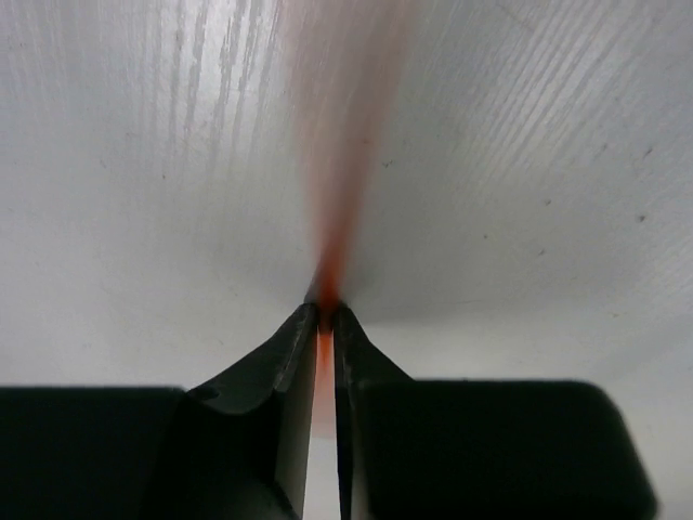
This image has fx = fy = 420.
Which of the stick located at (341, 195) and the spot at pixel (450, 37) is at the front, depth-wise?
The spot at pixel (450, 37) is the nearer one.
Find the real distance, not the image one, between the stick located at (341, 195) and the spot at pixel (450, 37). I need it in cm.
They're about 4.5 centimetres apart.
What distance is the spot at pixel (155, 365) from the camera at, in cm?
The camera is 18.3 centimetres from the spot at pixel (155, 365).
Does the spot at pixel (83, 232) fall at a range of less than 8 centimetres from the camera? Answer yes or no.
No
